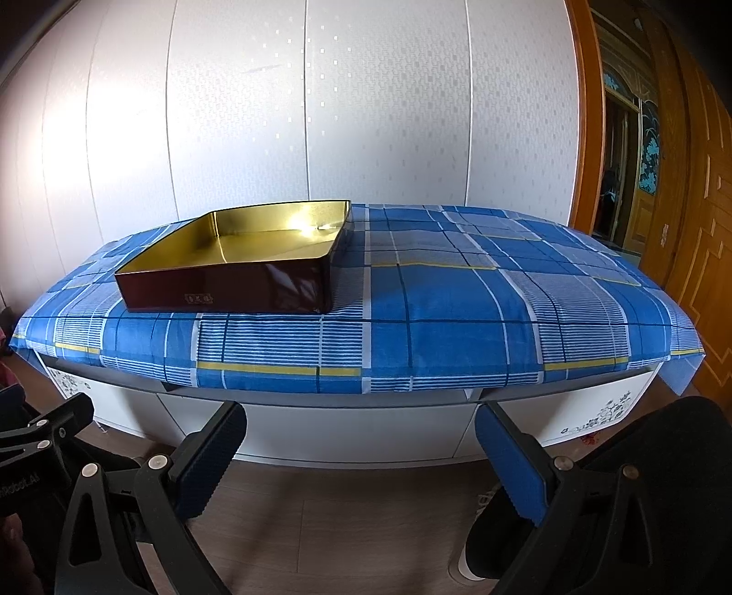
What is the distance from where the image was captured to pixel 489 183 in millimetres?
658

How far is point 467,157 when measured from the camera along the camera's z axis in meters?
0.62

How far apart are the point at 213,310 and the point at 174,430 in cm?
37.0

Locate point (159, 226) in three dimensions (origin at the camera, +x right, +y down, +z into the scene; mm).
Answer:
(-651, -299, 722)

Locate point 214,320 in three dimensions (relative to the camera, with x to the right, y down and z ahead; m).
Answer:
(-0.154, 0.002, 0.274)

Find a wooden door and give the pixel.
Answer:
[686,229]

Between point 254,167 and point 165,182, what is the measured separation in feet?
1.03

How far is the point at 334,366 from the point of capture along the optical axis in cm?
25.0

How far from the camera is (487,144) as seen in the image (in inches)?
23.45

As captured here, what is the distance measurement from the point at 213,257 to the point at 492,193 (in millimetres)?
709

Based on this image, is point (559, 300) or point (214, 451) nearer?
point (214, 451)

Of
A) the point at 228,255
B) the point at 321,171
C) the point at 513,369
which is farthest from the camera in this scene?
the point at 321,171

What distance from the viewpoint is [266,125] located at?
23.01 inches

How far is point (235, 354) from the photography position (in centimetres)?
26.0

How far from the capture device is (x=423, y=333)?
0.26 meters

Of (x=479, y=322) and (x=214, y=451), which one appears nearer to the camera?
(x=214, y=451)

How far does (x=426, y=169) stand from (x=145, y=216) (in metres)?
0.89

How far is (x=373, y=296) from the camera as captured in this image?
0.29 meters
